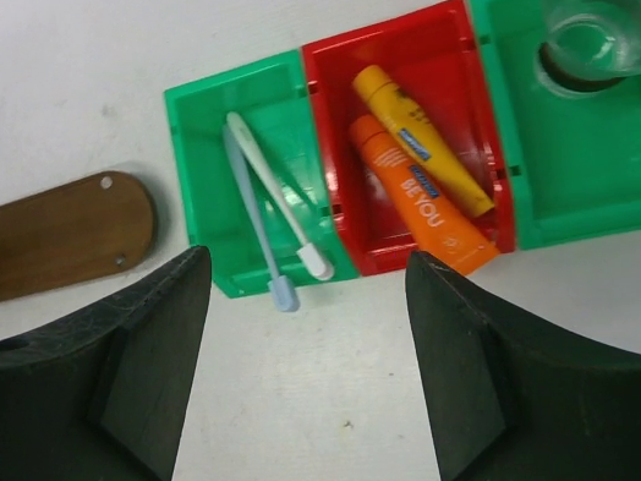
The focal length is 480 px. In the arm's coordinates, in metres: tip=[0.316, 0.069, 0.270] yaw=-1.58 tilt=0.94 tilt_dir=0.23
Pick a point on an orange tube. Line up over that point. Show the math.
Orange tube: at (410, 193)
Where the gripper would land: (409, 230)
Offset right in the image ~ 0.007 m
Offset up in the image ~ 0.028 m
Image right, in the arm's axes = (cos(yaw), sin(yaw)) = (cos(-1.58), sin(-1.58)) = (-0.009, -1.000)
Image up, in the arm's axes = (-sin(yaw), cos(yaw)) = (1.000, -0.009)
Move = offset right * image right + offset up * image up = 0.007 * (-0.009, -1.000) + 0.028 * (1.000, -0.009) = (0.028, -0.007) m
Target = tip + move = (0.316, 0.069) + (0.028, -0.007) = (0.344, 0.062) m
Distance to move = sqrt(0.028**2 + (-0.007)**2) = 0.029 m
Lined up before the move (within 0.02 m)? 0.029 >= 0.02, so no
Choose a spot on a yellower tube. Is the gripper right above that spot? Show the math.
Yellower tube: at (422, 138)
Where the gripper would land: (409, 230)
Offset right in the image ~ 0.014 m
Offset up in the image ~ 0.071 m
Image right, in the arm's axes = (cos(yaw), sin(yaw)) = (cos(-1.58), sin(-1.58)) = (-0.009, -1.000)
Image up, in the arm's axes = (-sin(yaw), cos(yaw)) = (1.000, -0.009)
Move = offset right * image right + offset up * image up = 0.014 * (-0.009, -1.000) + 0.071 * (1.000, -0.009) = (0.071, -0.015) m
Target = tip + move = (0.316, 0.069) + (0.071, -0.015) = (0.387, 0.054) m
Distance to move = sqrt(0.071**2 + (-0.015)**2) = 0.073 m
Lined up (within 0.02 m)? 0.073 >= 0.02, so no
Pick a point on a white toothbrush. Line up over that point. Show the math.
White toothbrush: at (275, 193)
Where the gripper would land: (409, 230)
Offset right in the image ~ -0.106 m
Offset up in the image ~ 0.030 m
Image right, in the arm's axes = (cos(yaw), sin(yaw)) = (cos(-1.58), sin(-1.58)) = (-0.009, -1.000)
Image up, in the arm's axes = (-sin(yaw), cos(yaw)) = (1.000, -0.009)
Move = offset right * image right + offset up * image up = -0.106 * (-0.009, -1.000) + 0.030 * (1.000, -0.009) = (0.031, 0.106) m
Target = tip + move = (0.316, 0.069) + (0.031, 0.106) = (0.347, 0.175) m
Distance to move = sqrt(0.031**2 + 0.106**2) = 0.110 m
Lined up before the move (within 0.02 m)? 0.110 >= 0.02, so no
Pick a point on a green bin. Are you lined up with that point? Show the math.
Green bin: at (190, 114)
Where the gripper would land: (409, 230)
Offset right in the image ~ -0.173 m
Offset up in the image ~ 0.096 m
Image right, in the arm's axes = (cos(yaw), sin(yaw)) = (cos(-1.58), sin(-1.58)) = (-0.009, -1.000)
Image up, in the arm's axes = (-sin(yaw), cos(yaw)) = (1.000, -0.009)
Move = offset right * image right + offset up * image up = -0.173 * (-0.009, -1.000) + 0.096 * (1.000, -0.009) = (0.098, 0.172) m
Target = tip + move = (0.316, 0.069) + (0.098, 0.172) = (0.414, 0.241) m
Distance to move = sqrt(0.098**2 + 0.172**2) = 0.198 m
Lined up (within 0.02 m)? 0.198 >= 0.02, so no
